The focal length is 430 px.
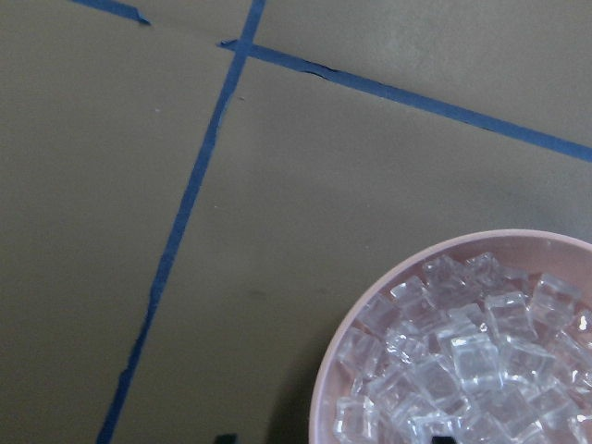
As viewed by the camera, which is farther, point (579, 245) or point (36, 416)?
point (36, 416)

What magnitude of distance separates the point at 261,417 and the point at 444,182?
21.6 cm

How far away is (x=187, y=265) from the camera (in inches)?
12.38

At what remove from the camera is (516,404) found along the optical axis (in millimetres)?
246

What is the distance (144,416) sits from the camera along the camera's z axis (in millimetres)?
310

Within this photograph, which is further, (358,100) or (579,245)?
(358,100)

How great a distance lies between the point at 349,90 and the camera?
12.48 inches

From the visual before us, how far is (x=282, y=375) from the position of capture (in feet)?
1.014

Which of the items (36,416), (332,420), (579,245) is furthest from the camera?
(36,416)

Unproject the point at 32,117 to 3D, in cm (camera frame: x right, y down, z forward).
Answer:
(-19.9, -7.8, 32.2)

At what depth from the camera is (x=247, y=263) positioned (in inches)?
12.34

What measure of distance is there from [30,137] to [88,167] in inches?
1.98

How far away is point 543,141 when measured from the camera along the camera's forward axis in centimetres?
31.2

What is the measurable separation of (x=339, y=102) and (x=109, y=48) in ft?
0.586

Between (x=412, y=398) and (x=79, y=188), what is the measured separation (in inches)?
10.69

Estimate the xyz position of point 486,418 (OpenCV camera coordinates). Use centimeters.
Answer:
(10.9, 11.4, 24.6)

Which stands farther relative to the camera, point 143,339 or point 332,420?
point 143,339

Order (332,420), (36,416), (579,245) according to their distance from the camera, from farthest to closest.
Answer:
(36,416)
(332,420)
(579,245)

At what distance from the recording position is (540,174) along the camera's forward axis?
1.020 ft

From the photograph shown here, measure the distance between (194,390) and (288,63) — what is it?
0.250 metres

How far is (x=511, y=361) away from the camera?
246 millimetres

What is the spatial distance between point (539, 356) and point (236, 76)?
27.3 cm

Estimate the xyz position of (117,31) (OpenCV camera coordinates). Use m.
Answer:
(-0.136, -0.143, 0.323)
